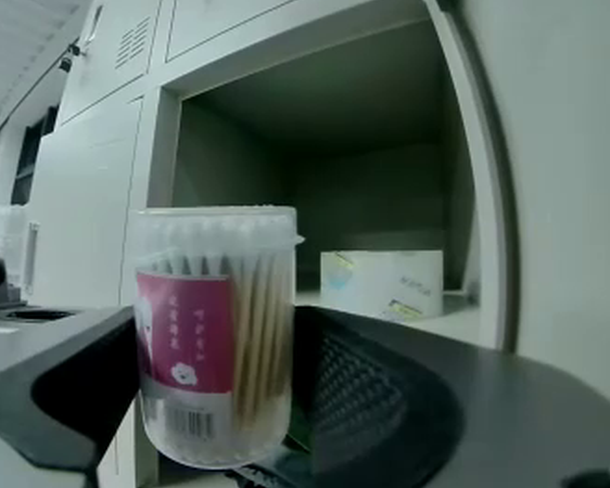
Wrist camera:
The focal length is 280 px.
Prompt: Distance from the point at (384, 284) to point (188, 388) (cm)? No need to be exact. Format: JSON
Response: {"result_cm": 17}

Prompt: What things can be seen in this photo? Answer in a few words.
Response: Cotton swab container, gripper jaws, lockers, white packet

Prompt: How far does the camera sit from the point at (384, 284) (cm)? No need to be exact. Format: JSON
Response: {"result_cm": 22}

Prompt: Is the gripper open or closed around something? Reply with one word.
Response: Closed

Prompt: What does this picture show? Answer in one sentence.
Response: A dark gripper holds a clear container of cotton swabs with a pink label in front of a pale locker with an open compartment that has a white packet inside.

Prompt: which is deeper point (188, 388) or point (290, 95)
Format: JSON
Response: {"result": "point (290, 95)"}

Prompt: is point (36, 227) nearer to camera compared to point (262, 2)
Format: JSON
Response: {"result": false}

